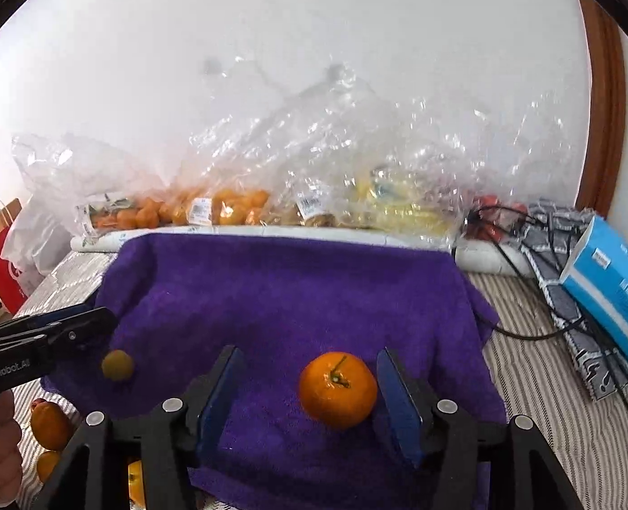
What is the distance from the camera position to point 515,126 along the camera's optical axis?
0.855 ft

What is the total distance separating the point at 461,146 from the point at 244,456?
33.7 centimetres

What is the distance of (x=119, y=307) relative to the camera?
0.740 ft

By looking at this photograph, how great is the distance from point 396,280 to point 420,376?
9.1 cm

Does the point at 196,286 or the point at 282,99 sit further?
the point at 282,99

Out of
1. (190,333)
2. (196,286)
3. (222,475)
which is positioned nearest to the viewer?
(222,475)

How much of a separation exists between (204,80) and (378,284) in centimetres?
38.5

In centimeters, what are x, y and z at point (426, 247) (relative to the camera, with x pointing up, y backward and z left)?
(0.8, -23.3, -10.0)

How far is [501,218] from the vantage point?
0.247m

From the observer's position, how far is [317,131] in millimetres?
326

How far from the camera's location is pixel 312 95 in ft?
1.093

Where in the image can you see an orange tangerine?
[337, 389]

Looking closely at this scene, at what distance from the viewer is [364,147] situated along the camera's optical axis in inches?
12.08

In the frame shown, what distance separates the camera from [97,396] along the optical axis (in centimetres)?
14.9

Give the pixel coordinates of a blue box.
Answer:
(616, 298)

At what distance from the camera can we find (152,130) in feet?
1.281

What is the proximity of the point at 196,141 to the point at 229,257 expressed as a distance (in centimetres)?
22.4

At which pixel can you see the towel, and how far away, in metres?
(282, 289), 0.244 metres

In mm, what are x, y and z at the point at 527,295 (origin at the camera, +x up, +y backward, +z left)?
(-35, -220, -218)

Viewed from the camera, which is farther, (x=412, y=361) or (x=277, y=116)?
(x=277, y=116)

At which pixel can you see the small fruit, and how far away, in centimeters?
(116, 365), 15.5 centimeters
